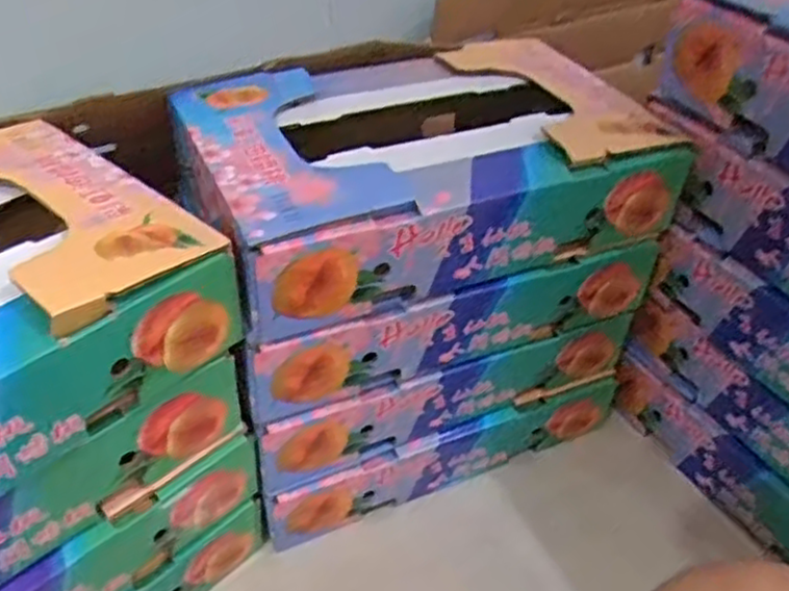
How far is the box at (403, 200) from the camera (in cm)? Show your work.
Edges: (206, 219), (645, 110)
Real size ≈ 41.6 cm
Apparent size = √((645 - 206)² + (219 - 110)²) = 452 px
Focal length ≈ 760 px
Depth = focal length × real size / apparent size = 760 × 41.6 / 452 = 69.9 cm
